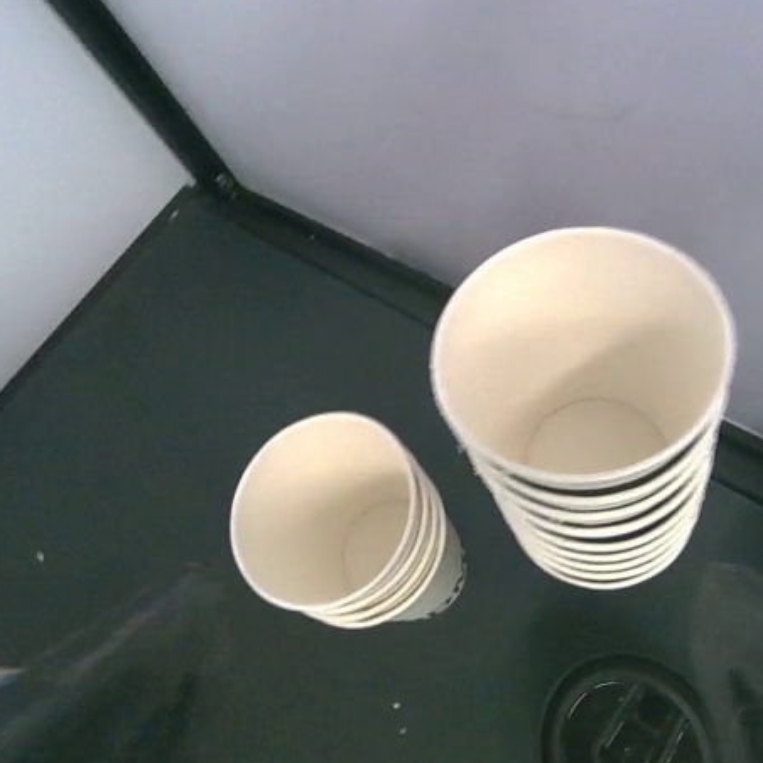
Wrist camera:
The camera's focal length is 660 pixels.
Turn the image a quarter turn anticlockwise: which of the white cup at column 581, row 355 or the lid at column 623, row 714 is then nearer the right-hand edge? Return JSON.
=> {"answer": "the lid"}
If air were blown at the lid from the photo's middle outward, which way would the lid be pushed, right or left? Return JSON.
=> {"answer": "right"}
